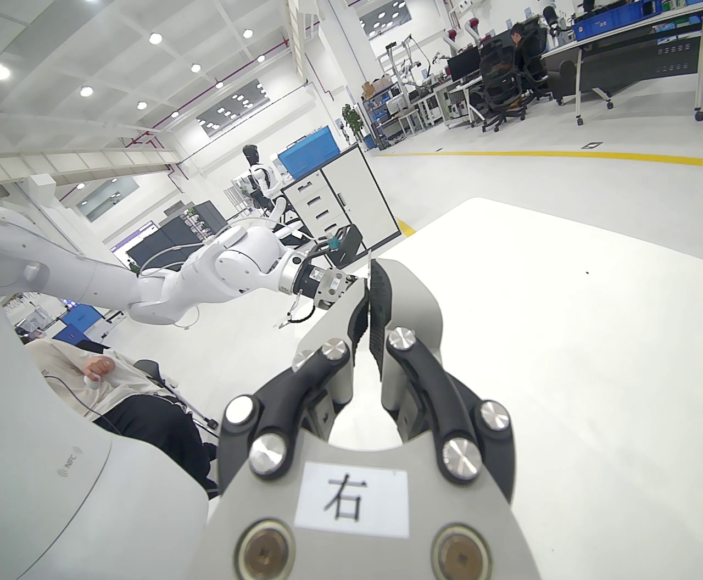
**For point column 545, row 463 and point column 109, row 537, which is farther from the camera?**
Point column 109, row 537.

**For point column 617, row 168 and point column 204, row 112, which is farther from the camera?**
Point column 204, row 112.

**For point column 439, row 263 and point column 636, row 335, which is farther from the camera?**
Point column 439, row 263.

**How much distance separates the camera from point column 544, row 118? Roughly is fine.**
3.17 metres.

**How long would a straight line from point column 545, row 463 to point column 109, row 537 be? Roughly is fine.**
0.49 metres.

**What is the Euclidean distance between point column 636, row 335 and point column 544, row 118? Roughly is fine.**
4.12 metres.

**how far is point column 617, row 168 from point column 204, row 112 in real life
Roughly is fine.**
7.24 metres.

